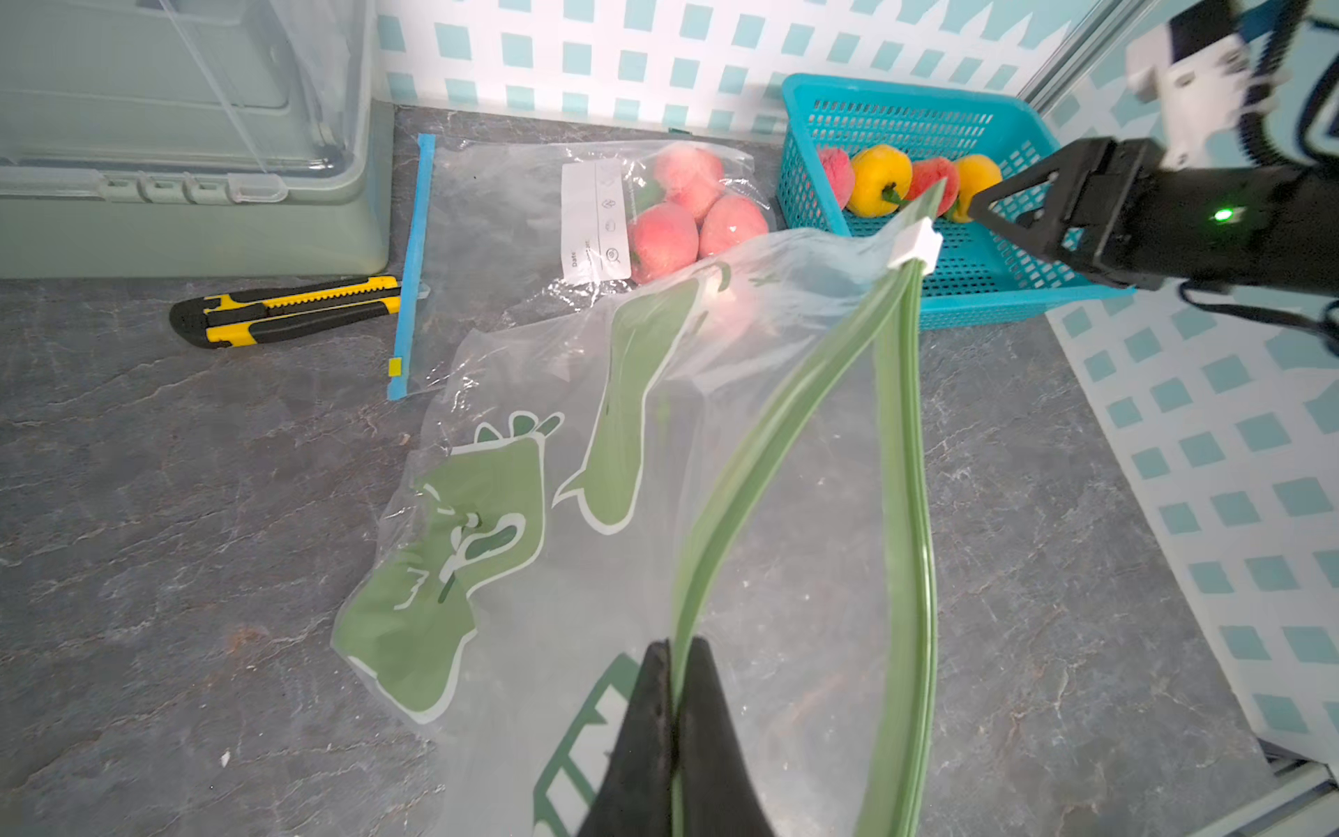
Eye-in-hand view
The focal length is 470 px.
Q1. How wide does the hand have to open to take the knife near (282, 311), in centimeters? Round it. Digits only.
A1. 4

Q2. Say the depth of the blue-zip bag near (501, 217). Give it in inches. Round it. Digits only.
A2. 17

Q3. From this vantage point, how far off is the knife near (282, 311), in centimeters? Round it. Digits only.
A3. 35

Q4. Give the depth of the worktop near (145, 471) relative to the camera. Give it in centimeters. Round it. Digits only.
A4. 30

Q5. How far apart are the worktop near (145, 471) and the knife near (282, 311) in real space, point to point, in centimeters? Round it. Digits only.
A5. 13

